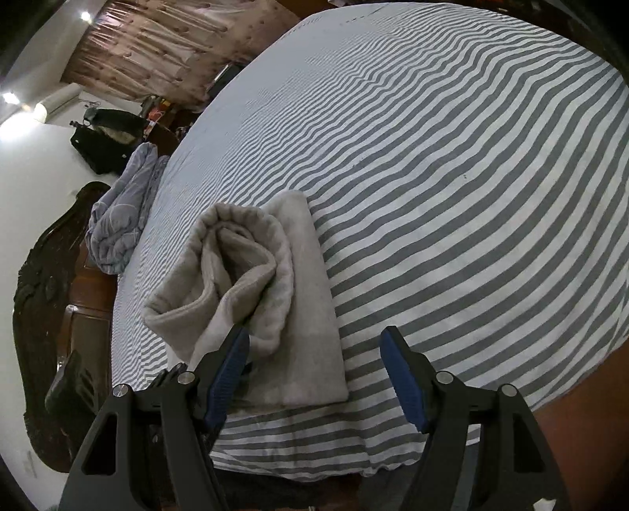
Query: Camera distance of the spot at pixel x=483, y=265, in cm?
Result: The spot at pixel x=483, y=265 appears at a camera distance of 12.4 cm.
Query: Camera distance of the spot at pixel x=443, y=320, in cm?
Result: The spot at pixel x=443, y=320 appears at a camera distance of 13.2 cm.
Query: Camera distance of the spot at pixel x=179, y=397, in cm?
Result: The spot at pixel x=179, y=397 appears at a camera distance of 6.1 cm.
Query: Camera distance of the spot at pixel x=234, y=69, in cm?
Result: The spot at pixel x=234, y=69 appears at a camera distance of 200.5 cm.
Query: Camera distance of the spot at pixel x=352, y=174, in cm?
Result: The spot at pixel x=352, y=174 appears at a camera distance of 21.1 cm.
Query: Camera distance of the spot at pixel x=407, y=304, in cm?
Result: The spot at pixel x=407, y=304 appears at a camera distance of 14.9 cm.
